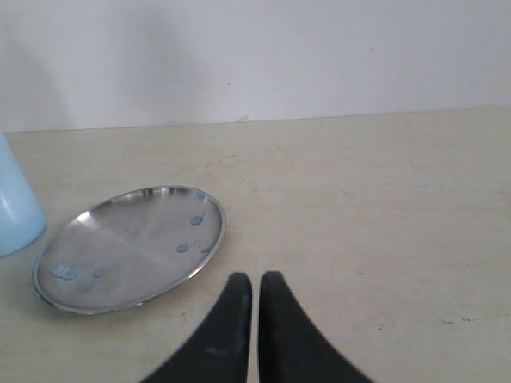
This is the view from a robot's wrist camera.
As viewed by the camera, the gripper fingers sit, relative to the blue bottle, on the right.
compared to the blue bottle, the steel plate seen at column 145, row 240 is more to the right in this shot.
